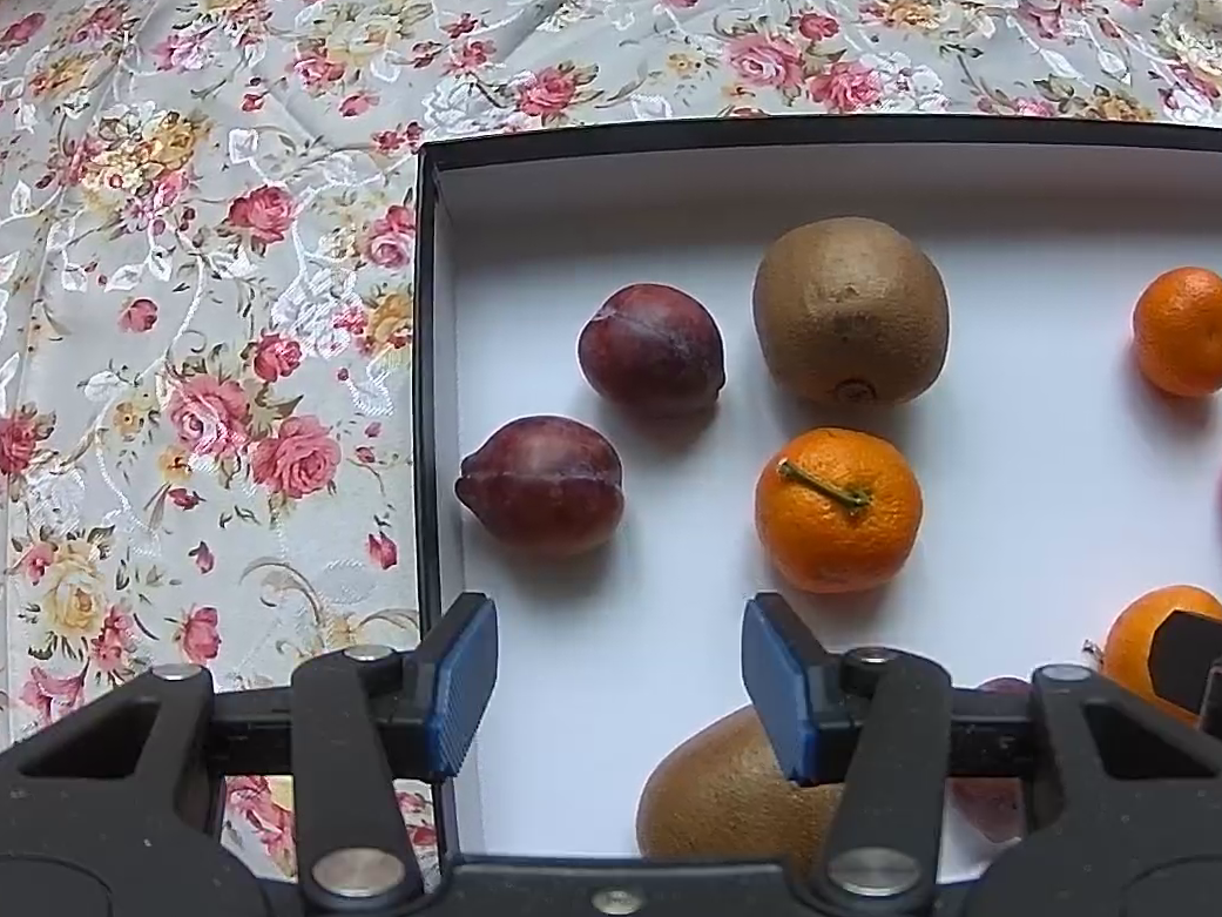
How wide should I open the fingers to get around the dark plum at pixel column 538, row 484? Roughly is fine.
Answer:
The dark plum at pixel column 538, row 484: about 37 mm.
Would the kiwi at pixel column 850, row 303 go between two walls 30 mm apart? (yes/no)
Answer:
no
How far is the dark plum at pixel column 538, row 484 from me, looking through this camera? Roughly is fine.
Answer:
Somewhere near 214 mm.
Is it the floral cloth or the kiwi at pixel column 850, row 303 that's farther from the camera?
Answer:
The floral cloth lies farther out.
